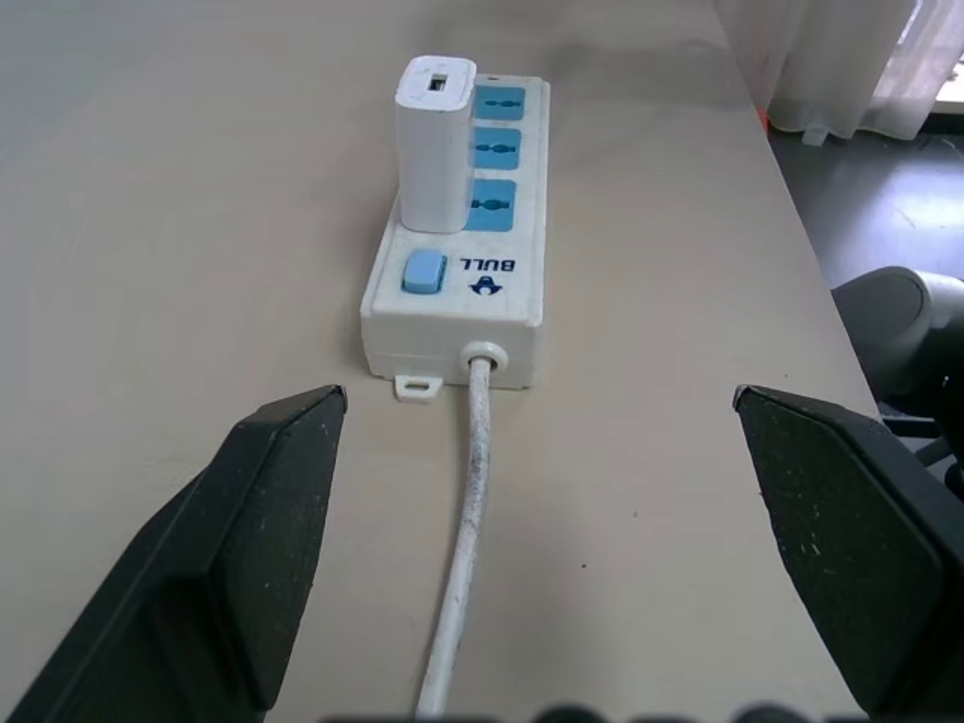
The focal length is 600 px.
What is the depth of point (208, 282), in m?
0.238
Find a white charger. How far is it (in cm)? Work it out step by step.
Location: (434, 145)
Opposite edges: (428, 231), (437, 56)
Size in the image = √((437 - 428)² + (231 - 56)²) = 175 px
Real size ≈ 5.5 cm
Distance from the camera = focal length × real size / size in the image = 600 × 5.5 / 175 = 18.9 cm
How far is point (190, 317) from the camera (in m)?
0.226
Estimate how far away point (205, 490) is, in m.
0.065
